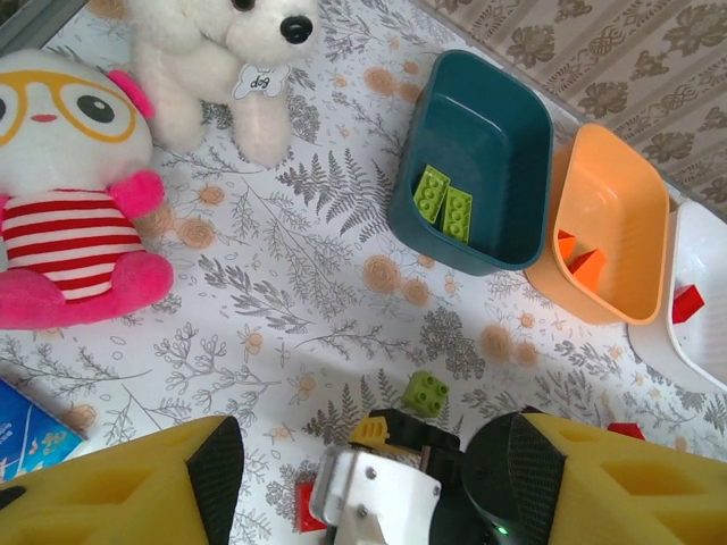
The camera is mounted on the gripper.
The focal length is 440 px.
1. To place a cup beside the blue card at pixel <27, 432> on the side away from the white dog, should it go left or right of the blue card at pixel <27, 432> in the image?
left
2. If this photo were printed on thin paper and viewed from the front, which side would the striped pink doll be on, right or left?
left
3. For the blue card at pixel <27, 432> to have a smaller x coordinate than the white dog, which way must the x-axis increase across the image: left or right?
right
4. If you spun the picture half a turn, which of the white dog or the striped pink doll would sit higher in the frame?
the striped pink doll
5. Trimming the picture from its right side, which would disappear sooner: the striped pink doll or the green brick at pixel <426, 391>?
the green brick
6. Were the two exactly the same model, which would appear bigger in this gripper's view, the green brick at pixel <426, 391> or the blue card at pixel <27, 432>?
the blue card
